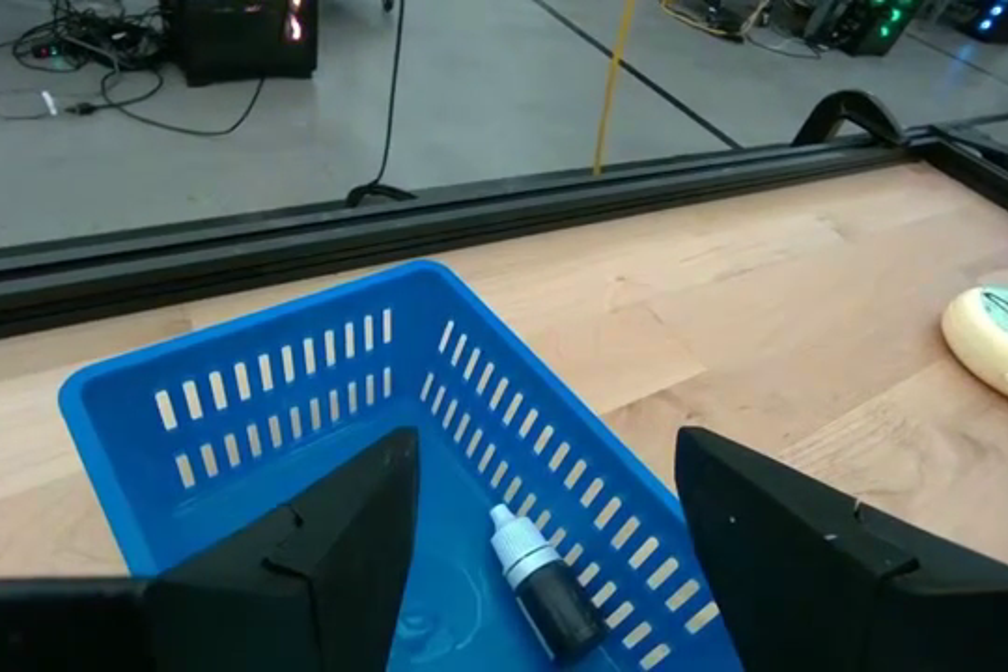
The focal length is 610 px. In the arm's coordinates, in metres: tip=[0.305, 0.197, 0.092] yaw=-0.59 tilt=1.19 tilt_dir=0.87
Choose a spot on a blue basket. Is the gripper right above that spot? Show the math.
Blue basket: at (301, 383)
Where the gripper would land: (441, 647)
Error right in the image ≈ -0.055 m
Error up in the image ≈ 0.063 m
Image right, in the arm's axes = (cos(yaw), sin(yaw)) = (cos(-0.59), sin(-0.59)) = (0.831, -0.556)
Image up, in the arm's axes = (-sin(yaw), cos(yaw)) = (0.556, 0.831)
Move = error right × image right + error up × image up = -0.055 × (0.831, -0.556) + 0.063 × (0.556, 0.831) = (-0.011, 0.083) m
Goal = tip + move = (0.305, 0.197) + (-0.011, 0.083) = (0.294, 0.280) m
Distance to move = √((-0.011)² + 0.083²) = 0.084 m
Lined up (within 0.02 m)? 0.084 ≥ 0.02, so no
